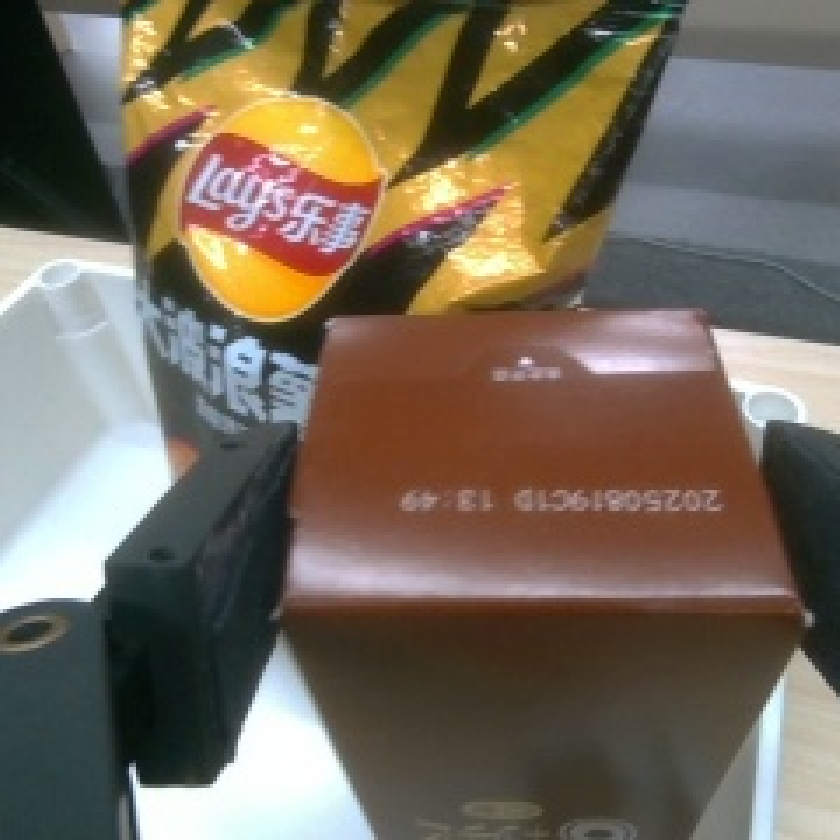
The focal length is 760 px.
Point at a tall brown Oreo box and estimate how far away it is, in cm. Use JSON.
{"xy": [540, 610], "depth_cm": 7.2}
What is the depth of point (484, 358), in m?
0.094
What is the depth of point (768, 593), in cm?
7.1
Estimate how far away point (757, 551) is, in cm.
7.4
